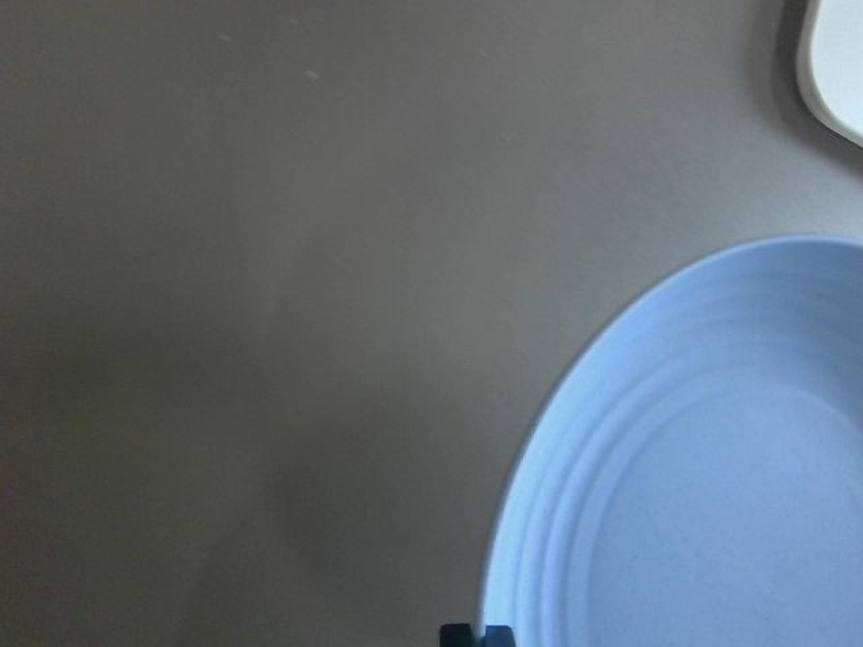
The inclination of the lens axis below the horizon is 71°.
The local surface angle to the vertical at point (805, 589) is 83°.
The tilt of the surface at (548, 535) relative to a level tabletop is 18°.
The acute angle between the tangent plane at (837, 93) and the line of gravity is 88°.
